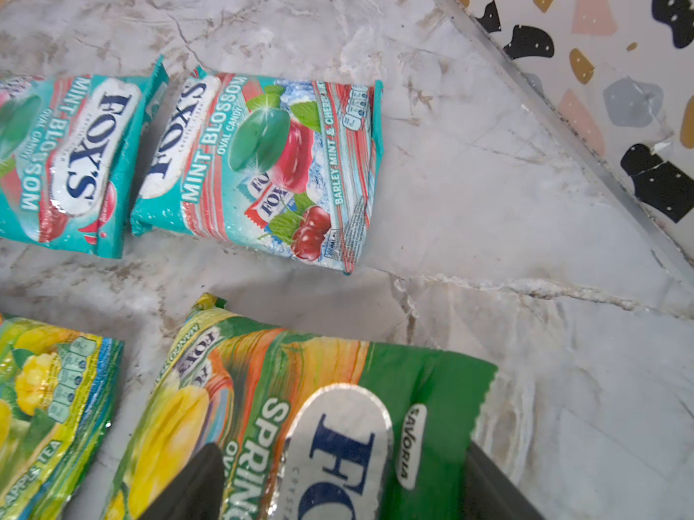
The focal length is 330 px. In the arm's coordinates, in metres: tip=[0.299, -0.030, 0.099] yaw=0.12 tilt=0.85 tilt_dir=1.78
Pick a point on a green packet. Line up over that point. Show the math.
Green packet: pixel (354, 424)
Spot straight below the gripper: (351, 437)
Gap right in the picture ≈ 0.005 m
Gap up in the picture ≈ 0.008 m
Picture right, in the arm's axes = (cos(yaw), sin(yaw)) = (cos(0.12), sin(0.12)) = (0.993, 0.120)
Picture up, in the arm's axes = (-sin(yaw), cos(yaw)) = (-0.120, 0.993)
Move = gap right * picture right + gap up * picture up = 0.005 * (0.993, 0.120) + 0.008 * (-0.120, 0.993) = (0.004, 0.009) m
Goal = tip + move = (0.299, -0.030) + (0.004, 0.009) = (0.303, -0.021) m
Distance to move = sqrt(0.004^2 + 0.009^2) = 0.010 m
Lined up before moving (within 0.02 m)? 0.010 < 0.02, so yes
